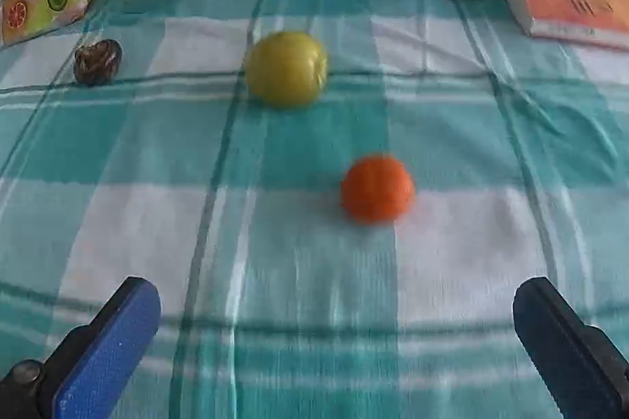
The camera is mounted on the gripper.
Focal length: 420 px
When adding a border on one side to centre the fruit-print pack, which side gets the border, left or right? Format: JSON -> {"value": "left"}
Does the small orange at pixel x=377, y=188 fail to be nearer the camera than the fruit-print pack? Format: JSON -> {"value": "no"}
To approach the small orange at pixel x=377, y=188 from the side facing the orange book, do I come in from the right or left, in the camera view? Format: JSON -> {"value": "right"}
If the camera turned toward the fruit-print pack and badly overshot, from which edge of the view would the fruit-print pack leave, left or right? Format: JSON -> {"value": "right"}
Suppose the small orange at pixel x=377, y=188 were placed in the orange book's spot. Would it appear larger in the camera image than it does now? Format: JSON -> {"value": "no"}
